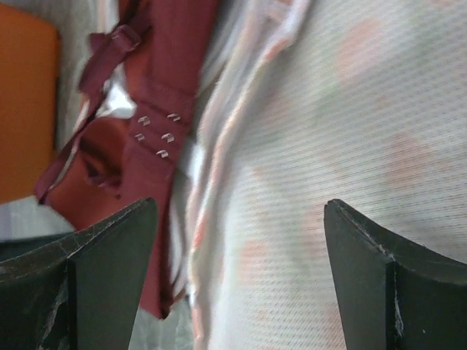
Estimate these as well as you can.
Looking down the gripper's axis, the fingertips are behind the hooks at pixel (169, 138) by 3.2 in.
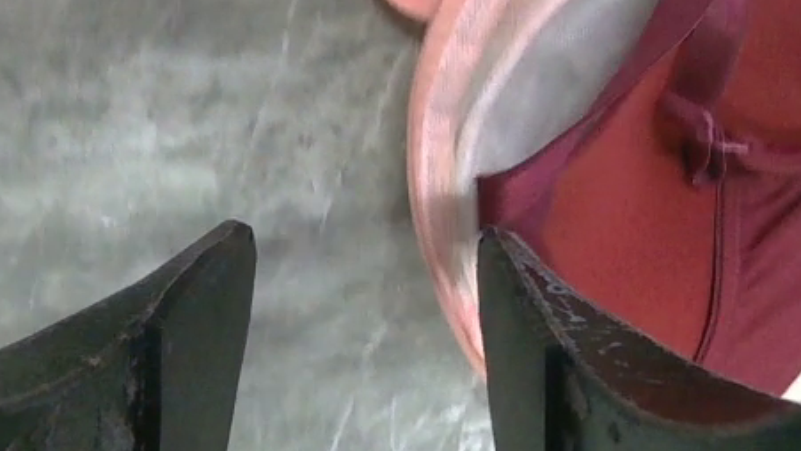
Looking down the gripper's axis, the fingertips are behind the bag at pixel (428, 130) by 1.3 in.
